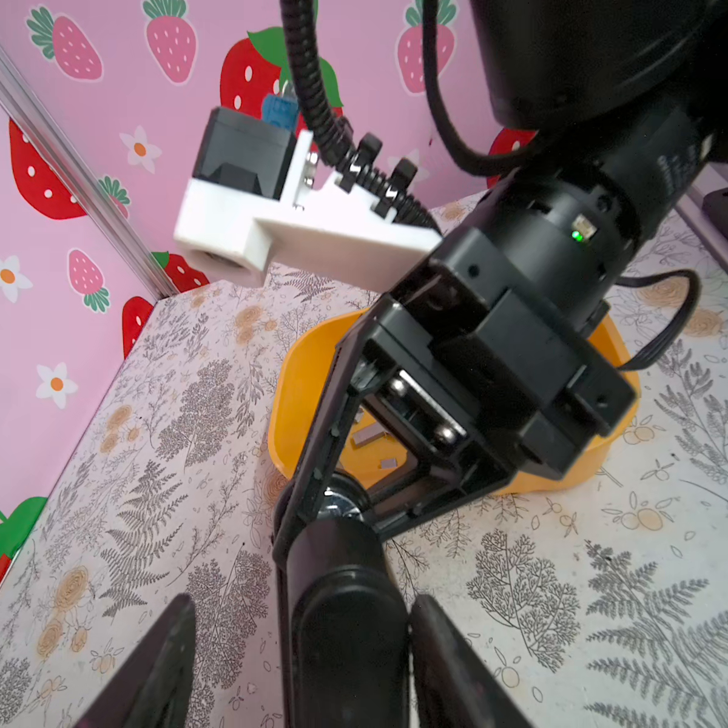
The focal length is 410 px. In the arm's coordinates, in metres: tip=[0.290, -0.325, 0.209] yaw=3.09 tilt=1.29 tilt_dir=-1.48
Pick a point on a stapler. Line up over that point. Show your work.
Stapler: at (338, 580)
Going straight down, the gripper lands at: (301, 616)
Error right in the picture: about 0.012 m
Error up in the picture: about 0.004 m
Picture right, in the arm's axes = (cos(yaw), sin(yaw)) = (cos(3.09), sin(3.09)) = (-0.999, 0.052)
Picture up, in the arm's axes = (-sin(yaw), cos(yaw)) = (-0.052, -0.999)
Move = error right * picture right + error up * picture up = 0.012 * (-0.999, 0.052) + 0.004 * (-0.052, -0.999) = (-0.012, -0.003) m
Goal = tip + move = (0.290, -0.325) + (-0.012, -0.003) = (0.278, -0.328) m
Length of the move = sqrt((-0.012)^2 + (-0.003)^2) = 0.012 m
Lined up before the move (within 0.02 m)? 0.012 < 0.02, so yes
